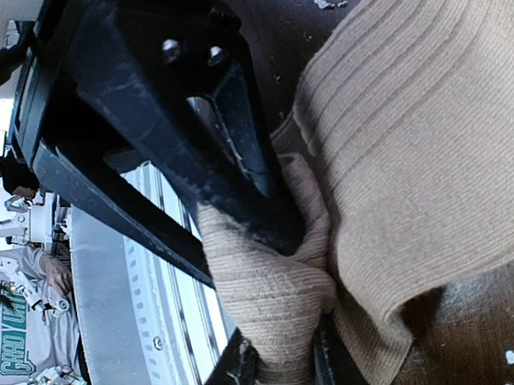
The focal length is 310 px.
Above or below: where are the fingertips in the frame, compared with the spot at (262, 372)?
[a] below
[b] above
[b] above

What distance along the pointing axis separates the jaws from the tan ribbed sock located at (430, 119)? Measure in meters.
0.007 meters

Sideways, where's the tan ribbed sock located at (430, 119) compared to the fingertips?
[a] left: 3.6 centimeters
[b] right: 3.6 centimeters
[b] right: 3.6 centimeters

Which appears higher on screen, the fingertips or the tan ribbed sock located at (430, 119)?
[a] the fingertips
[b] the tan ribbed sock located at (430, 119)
[b] the tan ribbed sock located at (430, 119)

